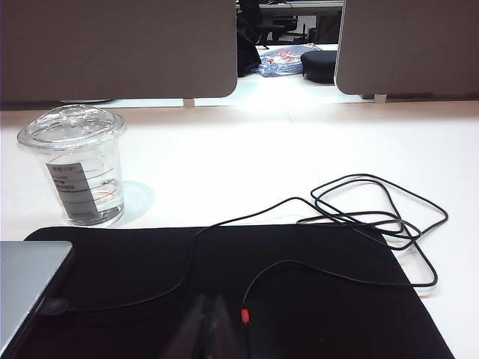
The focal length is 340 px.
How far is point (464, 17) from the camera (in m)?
0.600
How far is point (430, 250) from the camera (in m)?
0.325
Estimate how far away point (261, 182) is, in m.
0.438
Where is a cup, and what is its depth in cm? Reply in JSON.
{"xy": [73, 138], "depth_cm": 31.0}
